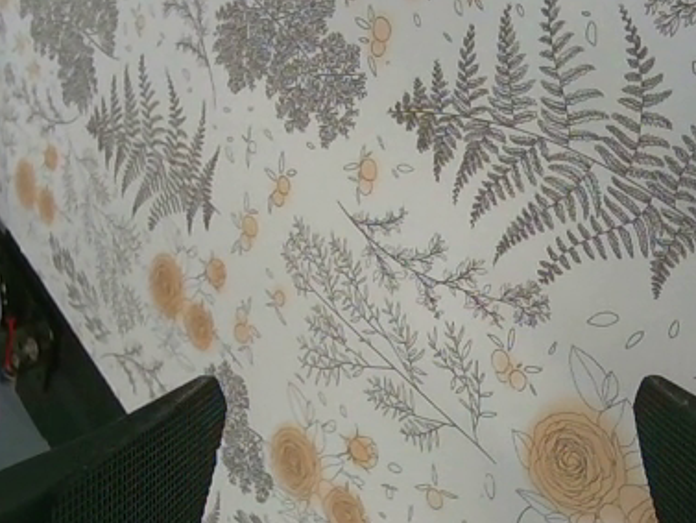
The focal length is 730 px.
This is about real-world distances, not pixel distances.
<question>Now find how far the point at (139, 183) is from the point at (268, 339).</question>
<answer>151 millimetres</answer>
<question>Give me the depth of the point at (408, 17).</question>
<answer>305 millimetres</answer>
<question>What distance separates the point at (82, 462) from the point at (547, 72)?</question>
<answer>214 millimetres</answer>
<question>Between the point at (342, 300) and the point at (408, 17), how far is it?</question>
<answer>131 millimetres</answer>
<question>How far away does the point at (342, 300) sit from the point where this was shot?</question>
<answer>350 millimetres</answer>
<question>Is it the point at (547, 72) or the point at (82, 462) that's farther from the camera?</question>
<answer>the point at (547, 72)</answer>
